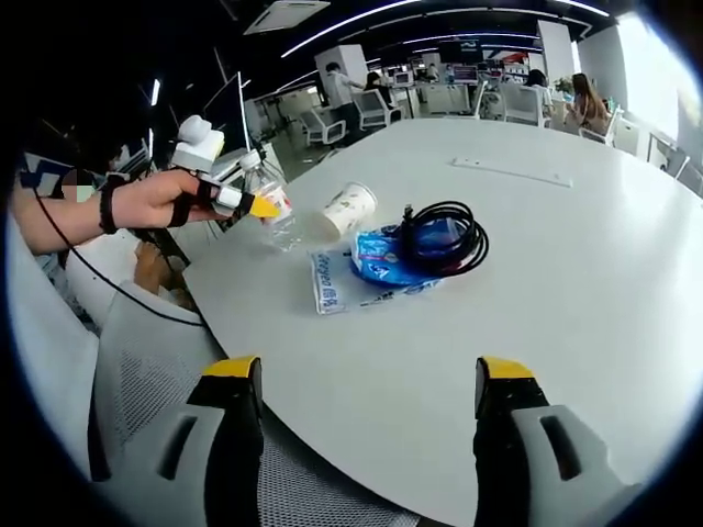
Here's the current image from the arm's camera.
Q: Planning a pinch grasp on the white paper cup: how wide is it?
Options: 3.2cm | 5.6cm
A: 5.6cm
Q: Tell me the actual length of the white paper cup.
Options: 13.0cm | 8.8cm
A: 8.8cm
